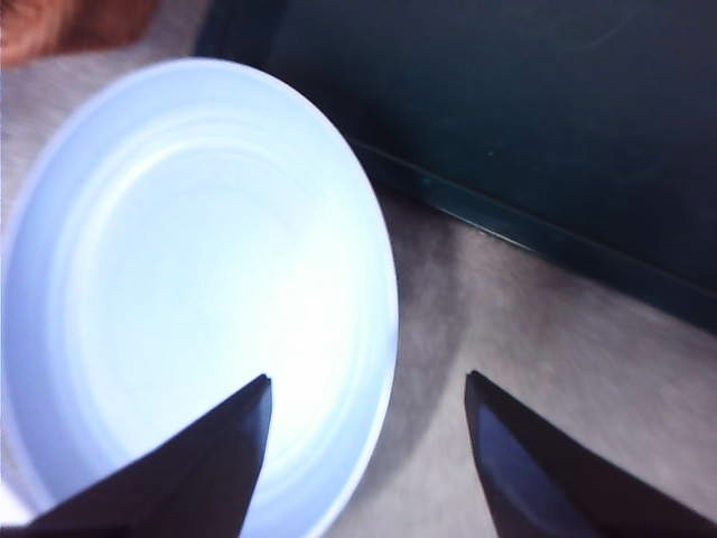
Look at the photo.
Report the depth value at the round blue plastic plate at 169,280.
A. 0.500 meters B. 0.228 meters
B. 0.228 meters
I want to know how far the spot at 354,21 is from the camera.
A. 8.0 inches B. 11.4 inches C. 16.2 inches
A. 8.0 inches
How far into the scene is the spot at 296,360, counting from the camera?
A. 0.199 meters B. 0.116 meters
A. 0.199 meters
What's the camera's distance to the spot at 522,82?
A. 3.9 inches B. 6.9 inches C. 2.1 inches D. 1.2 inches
B. 6.9 inches
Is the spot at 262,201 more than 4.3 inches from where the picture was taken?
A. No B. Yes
B. Yes
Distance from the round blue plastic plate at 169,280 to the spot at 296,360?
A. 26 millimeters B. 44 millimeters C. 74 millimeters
C. 74 millimeters
